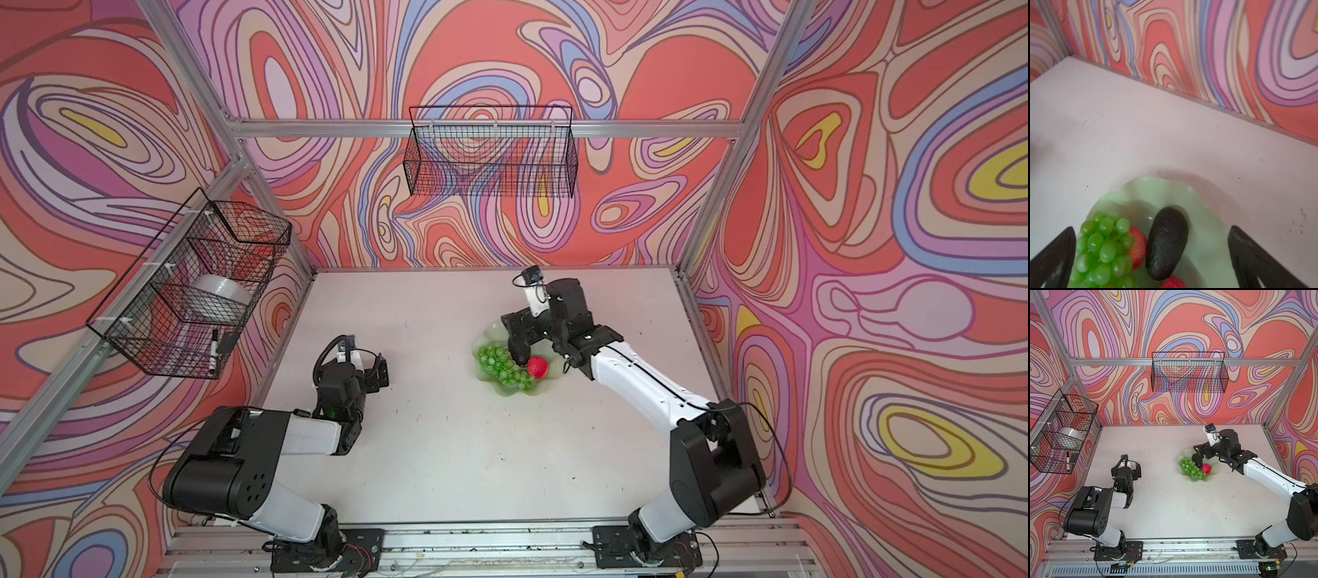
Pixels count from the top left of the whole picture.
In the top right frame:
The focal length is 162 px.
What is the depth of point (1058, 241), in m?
0.079
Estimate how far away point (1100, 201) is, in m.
0.254
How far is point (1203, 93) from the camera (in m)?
0.461
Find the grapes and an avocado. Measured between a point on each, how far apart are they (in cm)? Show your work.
Grapes: at (1106, 248), depth ≈ 18.8 cm
Avocado: at (1166, 243), depth ≈ 22.3 cm
Difference in the image plane ≈ 7.5 cm
Depth difference = 22.3 − 18.8 = 3.5 cm
Distance = √(difference in the image plane² + depth difference²) = √(7.5² + 3.5²) = 8.3 cm
